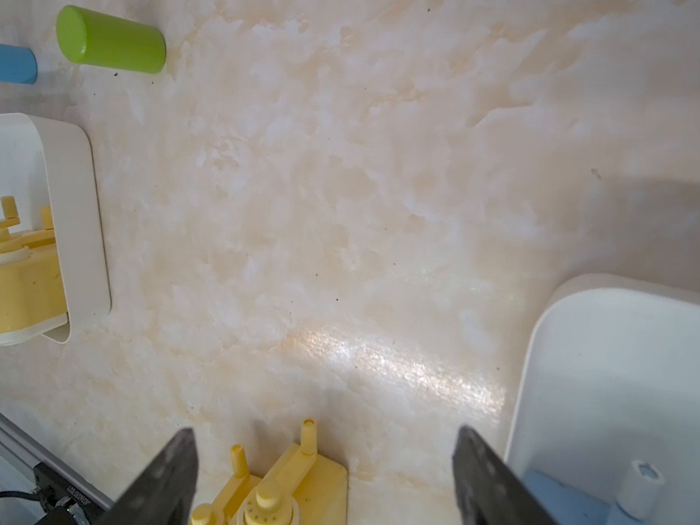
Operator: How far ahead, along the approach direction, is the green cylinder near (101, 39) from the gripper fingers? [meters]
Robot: 0.191m in the pointing direction.
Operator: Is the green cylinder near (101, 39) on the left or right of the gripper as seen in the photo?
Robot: Easy: left.
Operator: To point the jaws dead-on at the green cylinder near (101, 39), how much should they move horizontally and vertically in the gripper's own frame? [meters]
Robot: It's 0.137m left and 0.087m up.
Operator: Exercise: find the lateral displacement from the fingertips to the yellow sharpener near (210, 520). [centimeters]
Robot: Probably 7.5cm left.
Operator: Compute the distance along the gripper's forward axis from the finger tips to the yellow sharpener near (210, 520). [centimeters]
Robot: It's 8.1cm.
